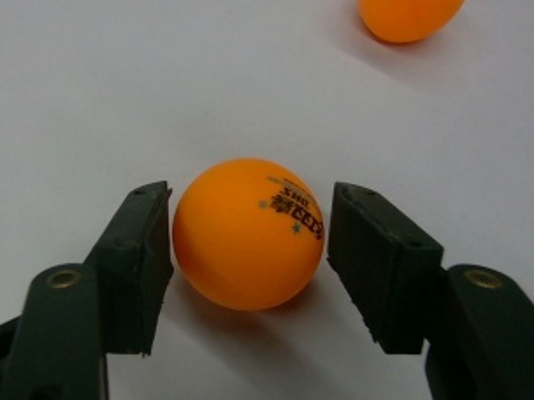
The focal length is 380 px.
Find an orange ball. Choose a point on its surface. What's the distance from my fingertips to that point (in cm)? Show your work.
Where the fingertips would meet: pixel (249, 211), depth ~ 11.2 cm
Orange ball: pixel (248, 234), depth ~ 8.0 cm
Ahead = object depth - fingertip depth = 8.0 - 11.2 = -3.2 cm
Right of the fingertips ~ -0.3 cm
Down from the fingertips ~ 0.3 cm
Straight-line distance = sqrt(ahead**2 + right**2 + down**2) = sqrt((-3.2)**2 + (-0.3)**2 + 0.3**2) = 3.2 cm
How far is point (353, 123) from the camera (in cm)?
14.3
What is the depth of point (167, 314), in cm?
11.0
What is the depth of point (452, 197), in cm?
13.1
